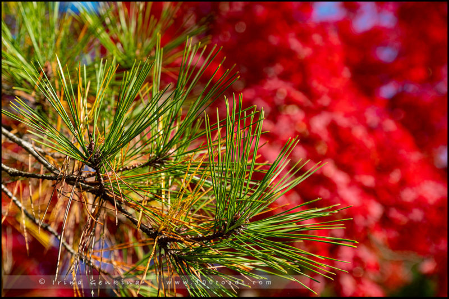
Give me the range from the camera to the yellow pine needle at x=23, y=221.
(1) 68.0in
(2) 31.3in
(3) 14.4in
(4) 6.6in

3

